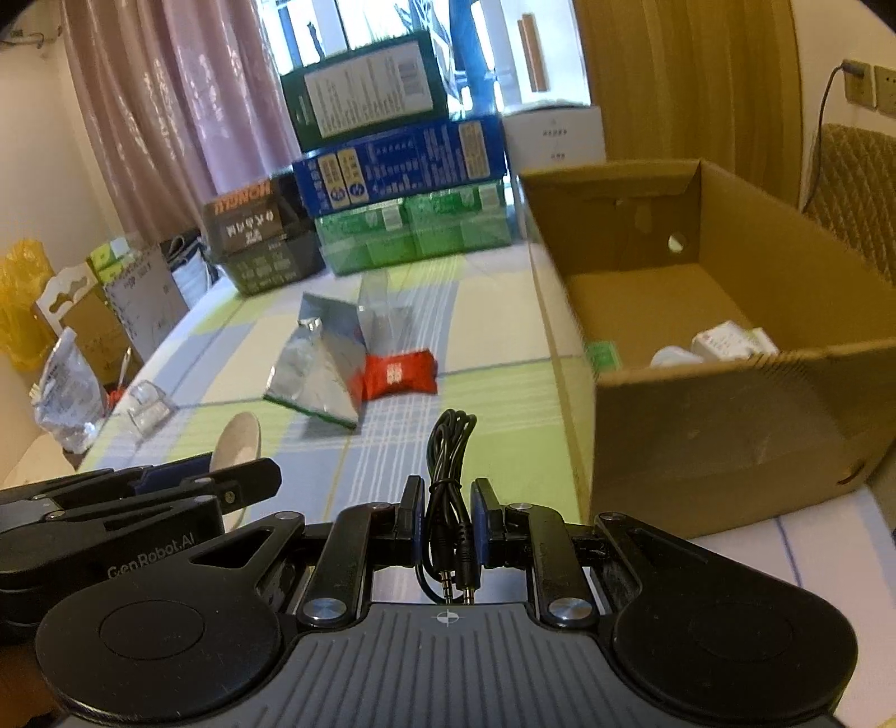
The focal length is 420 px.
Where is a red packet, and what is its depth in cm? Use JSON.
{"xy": [402, 372], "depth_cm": 34.7}
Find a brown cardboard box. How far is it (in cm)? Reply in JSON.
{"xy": [704, 448], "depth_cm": 14.6}
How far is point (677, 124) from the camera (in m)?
0.542
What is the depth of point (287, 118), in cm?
116.3
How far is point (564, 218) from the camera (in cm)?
39.4
